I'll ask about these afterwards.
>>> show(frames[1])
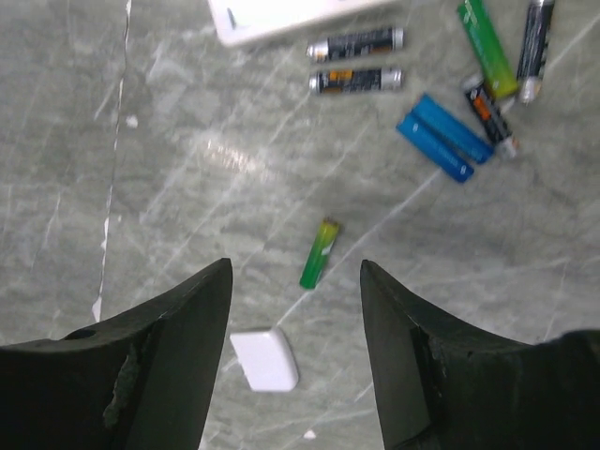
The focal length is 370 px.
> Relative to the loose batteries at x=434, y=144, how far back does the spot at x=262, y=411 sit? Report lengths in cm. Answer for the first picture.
About 9.6 centimetres
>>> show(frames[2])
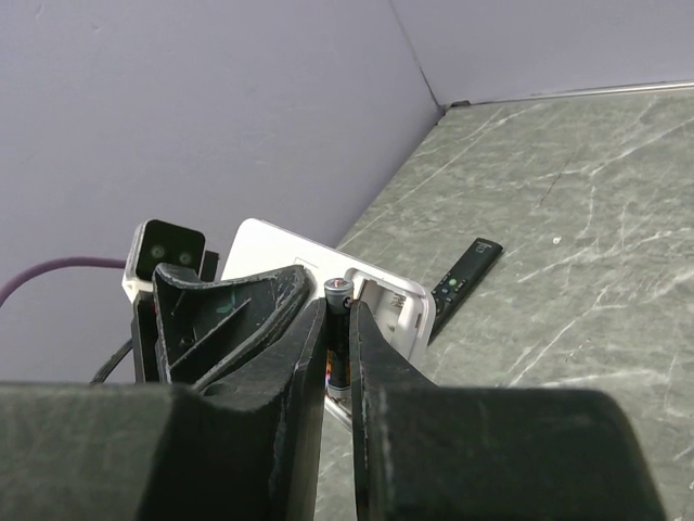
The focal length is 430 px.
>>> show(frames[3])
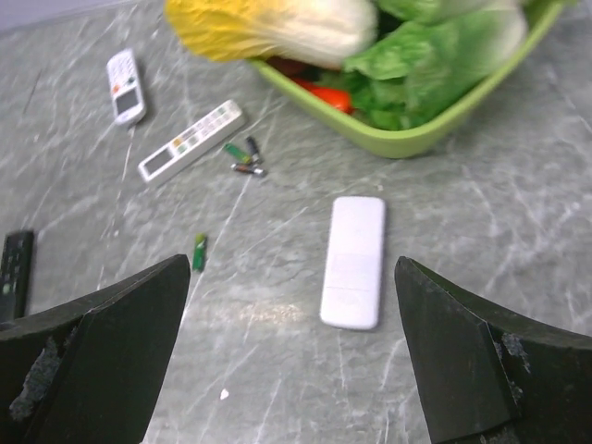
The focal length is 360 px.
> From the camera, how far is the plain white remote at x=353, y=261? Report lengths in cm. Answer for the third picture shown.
About 35.7 centimetres
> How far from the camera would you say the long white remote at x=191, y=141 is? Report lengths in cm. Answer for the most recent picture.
About 46.3 centimetres
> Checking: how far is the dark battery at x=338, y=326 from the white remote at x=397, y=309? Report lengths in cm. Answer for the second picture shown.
About 2.0 centimetres
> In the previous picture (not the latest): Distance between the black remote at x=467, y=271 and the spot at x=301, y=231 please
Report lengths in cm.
About 29.9 centimetres
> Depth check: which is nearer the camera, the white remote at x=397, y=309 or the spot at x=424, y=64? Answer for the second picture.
The white remote at x=397, y=309
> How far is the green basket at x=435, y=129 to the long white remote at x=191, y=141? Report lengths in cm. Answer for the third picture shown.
About 29.4 centimetres
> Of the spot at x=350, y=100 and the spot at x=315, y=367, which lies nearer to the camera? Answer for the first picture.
The spot at x=350, y=100
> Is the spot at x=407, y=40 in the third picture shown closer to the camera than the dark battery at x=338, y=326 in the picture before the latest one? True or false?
False
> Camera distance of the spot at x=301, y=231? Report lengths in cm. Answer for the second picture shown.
About 70.0 centimetres
